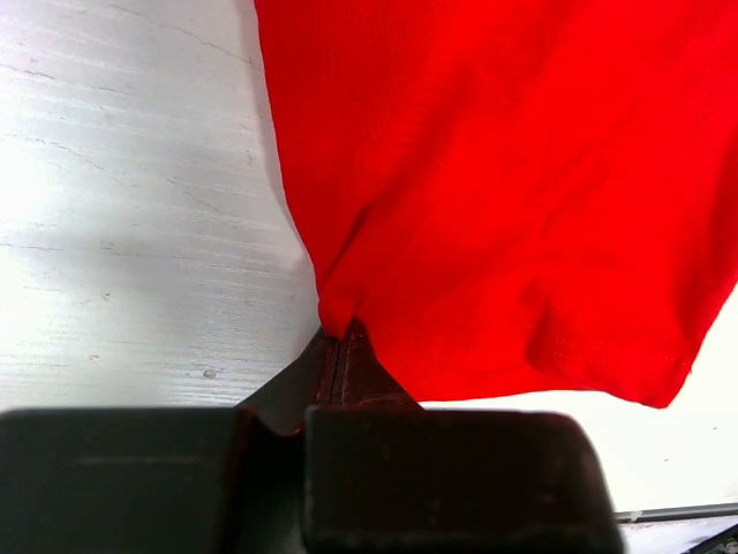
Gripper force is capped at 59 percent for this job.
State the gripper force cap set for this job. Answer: 59 percent
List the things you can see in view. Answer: Red cloth, white surface, dark gripper jaws
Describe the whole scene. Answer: A piece of bright red fabric lies on a white, scuffed surface with faint cracks and marks. Dark gripper jaws reach in from the bottom, with their tips at the fabric's edge. A dark strip runs along the edge of the surface at the lower right.
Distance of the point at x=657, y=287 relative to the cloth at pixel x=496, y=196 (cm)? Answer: 8.3 cm
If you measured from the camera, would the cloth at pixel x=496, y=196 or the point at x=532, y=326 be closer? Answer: the cloth at pixel x=496, y=196
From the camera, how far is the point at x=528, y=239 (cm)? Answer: 14.0 cm
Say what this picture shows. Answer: It shows a close-up of dark gripper jaws at the edge of a red cloth on a worn white surface.
